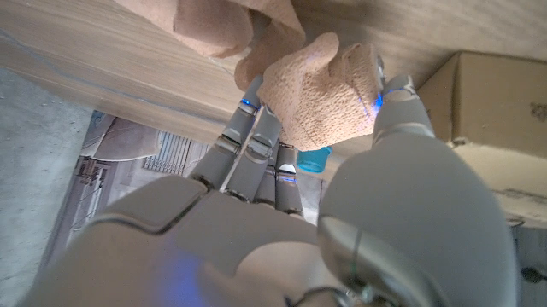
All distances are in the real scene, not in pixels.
[INFO] direct distance the spot at x=274, y=35–the spot at x=444, y=44: 0.12m.
[INFO] closer: the spot at x=60, y=215 or the spot at x=444, y=44: The spot at x=444, y=44.
[INFO] the spot at x=355, y=21 to the spot at x=485, y=33 dist: 0.08m.
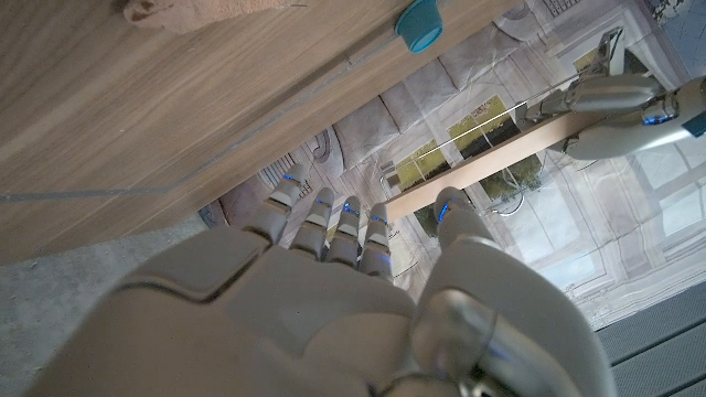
[INFO] direct distance the spot at x=417, y=159–the spot at x=122, y=117: 0.62m.
[INFO] closer: the spot at x=362, y=147 or the spot at x=576, y=125: The spot at x=576, y=125.
[INFO] the spot at x=362, y=147 to the spot at x=576, y=125 dist: 0.50m.
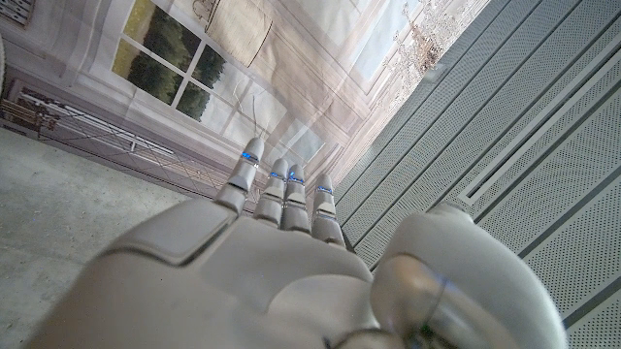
[INFO] direct distance the spot at x=431, y=94–the spot at x=523, y=95: 0.51m.
[INFO] closer: the spot at x=459, y=41 or the spot at x=523, y=95: The spot at x=523, y=95.
[INFO] the spot at x=131, y=94 to the spot at x=392, y=215 dist: 1.31m.
